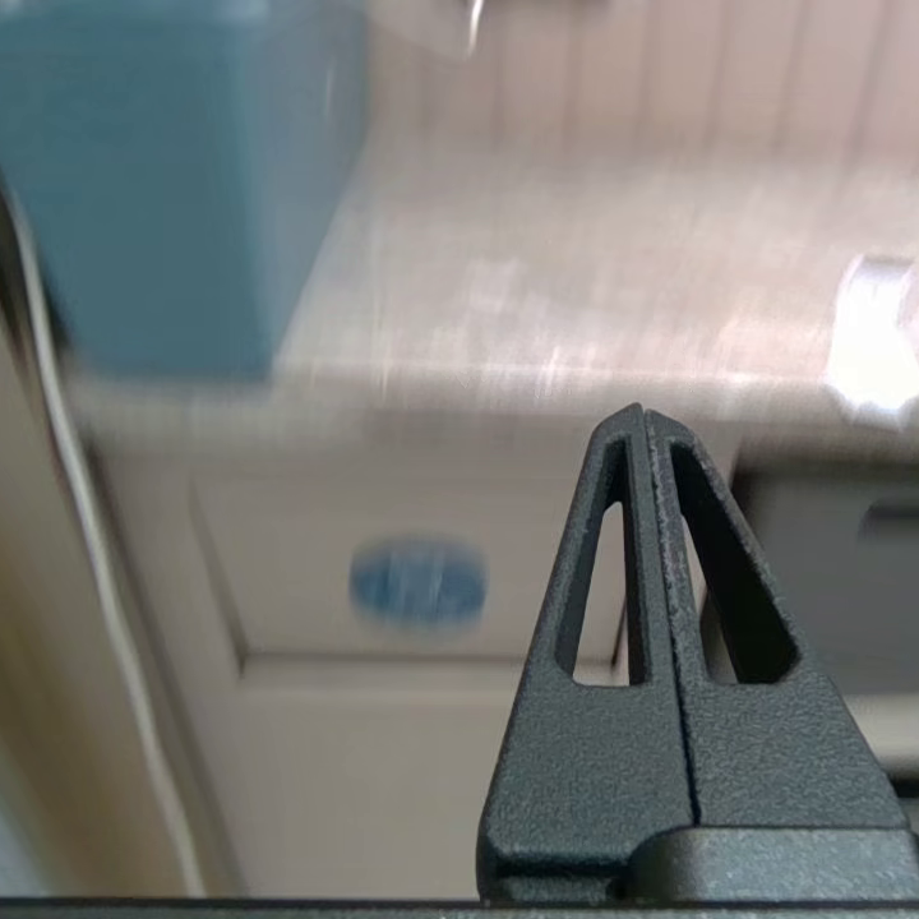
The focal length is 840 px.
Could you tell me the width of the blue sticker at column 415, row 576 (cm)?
It measures about 10.0 cm.

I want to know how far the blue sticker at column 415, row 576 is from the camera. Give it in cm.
62.1 cm from the camera.

